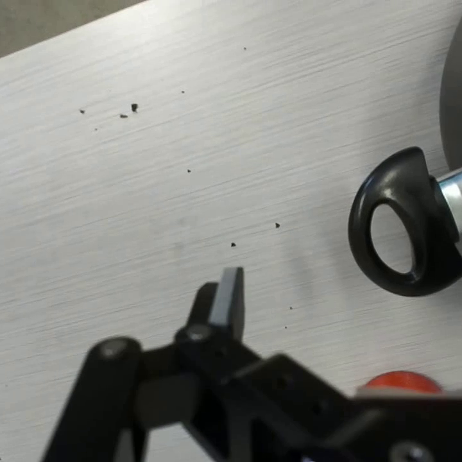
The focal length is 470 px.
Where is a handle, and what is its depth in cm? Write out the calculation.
Location: (420, 203)
Edge pixels: (351, 250), (448, 208)
Apparent size = √((448 - 351)² + (250 - 208)²) = 106 px
Real size ≈ 5.6 cm
Depth = focal length · real size / apparent size = 470 · 5.6 / 106 = 24.8 cm
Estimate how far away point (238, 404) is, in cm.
9.5
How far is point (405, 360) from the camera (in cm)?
41.1
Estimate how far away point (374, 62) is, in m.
0.331
